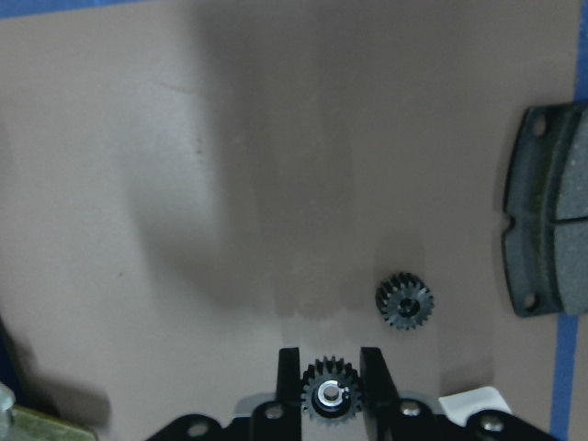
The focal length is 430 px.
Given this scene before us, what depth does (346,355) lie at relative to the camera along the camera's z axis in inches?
7.37

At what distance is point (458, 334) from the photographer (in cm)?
18.9

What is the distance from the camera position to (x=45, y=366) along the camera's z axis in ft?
0.575

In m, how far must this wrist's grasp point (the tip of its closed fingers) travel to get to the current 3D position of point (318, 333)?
0.025

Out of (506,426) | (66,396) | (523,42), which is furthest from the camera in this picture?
(66,396)

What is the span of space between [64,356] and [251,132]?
12.0 cm

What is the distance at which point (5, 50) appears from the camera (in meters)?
0.141

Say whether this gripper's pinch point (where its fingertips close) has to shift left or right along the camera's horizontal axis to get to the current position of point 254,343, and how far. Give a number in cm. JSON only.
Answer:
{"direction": "left", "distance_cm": 3.0}

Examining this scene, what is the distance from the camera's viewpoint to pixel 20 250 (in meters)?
0.161

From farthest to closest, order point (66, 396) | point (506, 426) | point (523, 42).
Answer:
1. point (66, 396)
2. point (523, 42)
3. point (506, 426)

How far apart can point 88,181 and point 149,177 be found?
22 millimetres

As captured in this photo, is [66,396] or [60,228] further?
[66,396]

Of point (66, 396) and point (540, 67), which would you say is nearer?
point (540, 67)

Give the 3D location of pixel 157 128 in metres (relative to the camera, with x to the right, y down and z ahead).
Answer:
(-0.050, -0.034, 0.153)

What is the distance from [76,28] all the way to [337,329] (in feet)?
0.489

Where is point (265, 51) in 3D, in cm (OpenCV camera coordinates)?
(-1.1, -5.9, 14.9)

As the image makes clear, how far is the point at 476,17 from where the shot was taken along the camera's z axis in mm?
152

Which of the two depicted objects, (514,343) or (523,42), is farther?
(514,343)

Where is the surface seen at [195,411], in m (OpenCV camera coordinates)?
(-0.045, 0.083, 0.188)

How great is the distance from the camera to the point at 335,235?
17.1 cm

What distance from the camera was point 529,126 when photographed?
16.2cm

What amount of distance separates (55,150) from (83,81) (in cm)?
2.7

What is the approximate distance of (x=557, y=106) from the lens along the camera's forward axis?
161 mm

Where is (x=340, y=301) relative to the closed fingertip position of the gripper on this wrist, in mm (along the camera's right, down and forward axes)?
(6, -24, 19)

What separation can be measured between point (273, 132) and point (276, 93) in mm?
14

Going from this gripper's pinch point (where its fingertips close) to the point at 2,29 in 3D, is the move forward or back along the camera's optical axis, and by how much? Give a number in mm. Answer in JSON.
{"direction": "back", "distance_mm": 21}

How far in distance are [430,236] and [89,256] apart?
0.443ft
